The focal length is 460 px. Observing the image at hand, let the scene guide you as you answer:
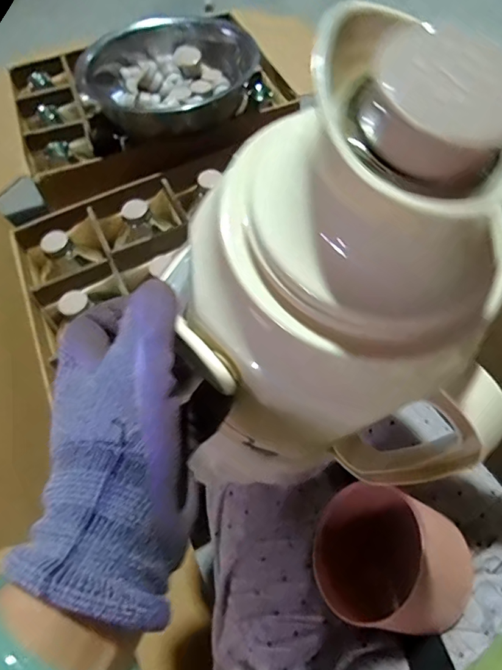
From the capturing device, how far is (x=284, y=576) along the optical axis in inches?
16.22

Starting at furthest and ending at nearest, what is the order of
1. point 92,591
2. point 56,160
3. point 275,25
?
1. point 275,25
2. point 56,160
3. point 92,591

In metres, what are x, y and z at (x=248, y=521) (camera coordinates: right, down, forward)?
(-0.003, 0.179, 0.437)

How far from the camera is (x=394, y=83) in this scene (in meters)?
0.123

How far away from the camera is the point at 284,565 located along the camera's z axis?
416mm

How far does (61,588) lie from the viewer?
0.142m

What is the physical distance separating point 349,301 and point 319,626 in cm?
35.1

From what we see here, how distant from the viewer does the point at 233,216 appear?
0.174 meters

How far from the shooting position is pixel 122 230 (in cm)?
82.8

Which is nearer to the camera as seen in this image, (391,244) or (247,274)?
(391,244)

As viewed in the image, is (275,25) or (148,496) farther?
(275,25)

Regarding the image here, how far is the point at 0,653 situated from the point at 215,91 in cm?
100.1

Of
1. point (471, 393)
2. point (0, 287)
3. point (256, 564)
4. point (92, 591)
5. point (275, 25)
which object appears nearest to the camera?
point (92, 591)

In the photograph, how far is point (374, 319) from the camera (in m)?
0.158

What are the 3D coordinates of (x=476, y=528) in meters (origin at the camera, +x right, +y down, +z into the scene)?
(0.212, 0.182, 0.429)

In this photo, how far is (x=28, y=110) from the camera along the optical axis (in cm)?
107.0

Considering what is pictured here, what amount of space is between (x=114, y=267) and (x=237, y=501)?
1.529 feet

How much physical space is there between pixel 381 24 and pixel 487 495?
1.448 ft

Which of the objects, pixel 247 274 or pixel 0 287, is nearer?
pixel 247 274

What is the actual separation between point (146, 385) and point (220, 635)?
1.255 ft

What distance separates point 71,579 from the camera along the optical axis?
0.145 meters

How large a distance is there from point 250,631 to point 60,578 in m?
0.339

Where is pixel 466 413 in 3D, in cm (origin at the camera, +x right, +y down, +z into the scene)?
(9.5, 3.5, 20.1)
